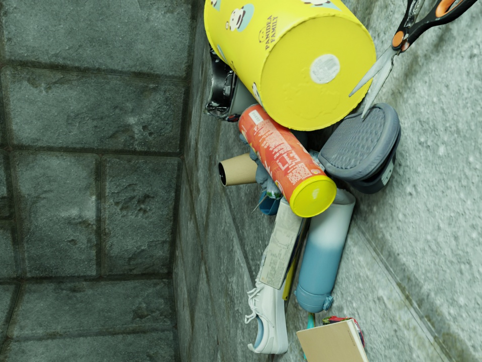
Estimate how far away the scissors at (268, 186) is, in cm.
92.8
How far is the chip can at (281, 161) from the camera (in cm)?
71.2
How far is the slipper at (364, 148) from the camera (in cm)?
63.2
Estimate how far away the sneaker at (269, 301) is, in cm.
104.5
